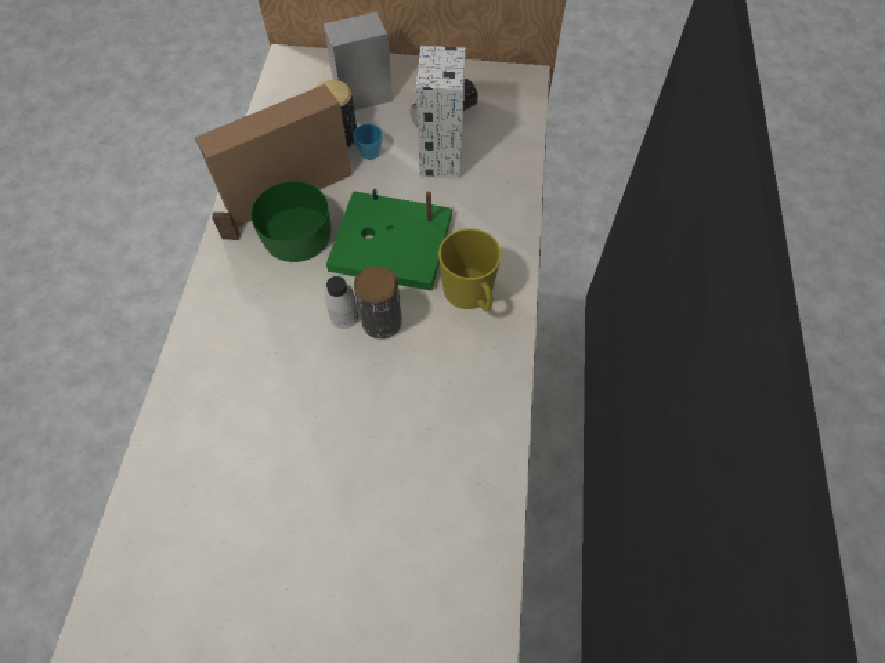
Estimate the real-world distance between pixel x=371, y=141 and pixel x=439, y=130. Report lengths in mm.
187

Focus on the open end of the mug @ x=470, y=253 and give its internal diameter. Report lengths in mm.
92

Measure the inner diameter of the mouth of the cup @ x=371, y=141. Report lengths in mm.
50

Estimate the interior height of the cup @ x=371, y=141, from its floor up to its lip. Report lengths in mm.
45

